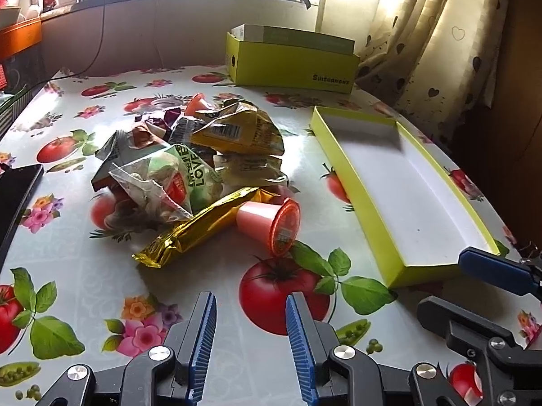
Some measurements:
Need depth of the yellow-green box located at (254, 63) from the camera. 47.1 cm.
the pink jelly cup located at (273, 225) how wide 4.8 cm.
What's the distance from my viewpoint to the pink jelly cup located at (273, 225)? 19.8 cm.
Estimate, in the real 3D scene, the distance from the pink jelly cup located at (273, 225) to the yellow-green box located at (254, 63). 42.4 cm.
